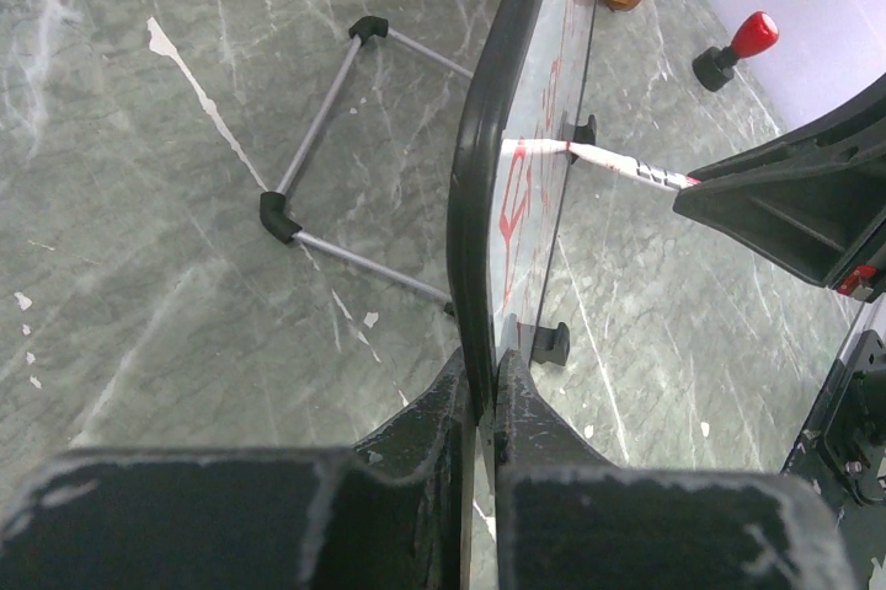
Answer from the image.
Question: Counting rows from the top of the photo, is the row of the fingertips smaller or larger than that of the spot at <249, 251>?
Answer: The row number is larger for the fingertips.

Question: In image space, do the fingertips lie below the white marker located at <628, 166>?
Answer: Yes.

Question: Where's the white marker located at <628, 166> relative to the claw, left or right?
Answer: Right, I think.

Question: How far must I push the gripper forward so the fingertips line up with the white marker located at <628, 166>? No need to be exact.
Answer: About 0.14 m.

